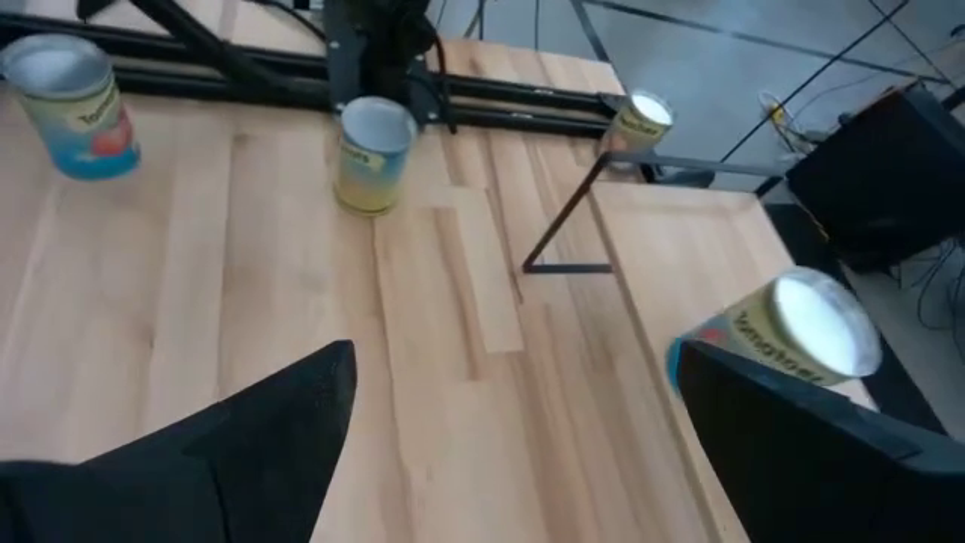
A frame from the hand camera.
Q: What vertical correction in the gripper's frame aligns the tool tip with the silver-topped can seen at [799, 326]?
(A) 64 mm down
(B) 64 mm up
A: A
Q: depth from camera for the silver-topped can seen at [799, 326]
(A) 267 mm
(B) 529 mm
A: A
